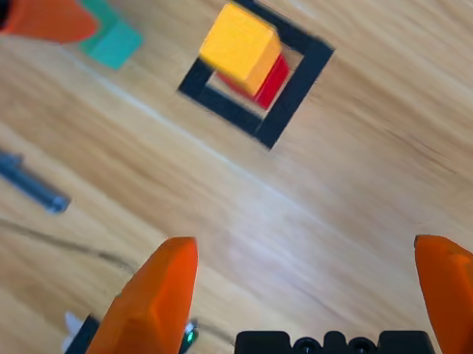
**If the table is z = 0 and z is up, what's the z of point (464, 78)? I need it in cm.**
0.0 cm.

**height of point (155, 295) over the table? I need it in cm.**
23.8 cm.

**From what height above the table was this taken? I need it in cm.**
33.6 cm.

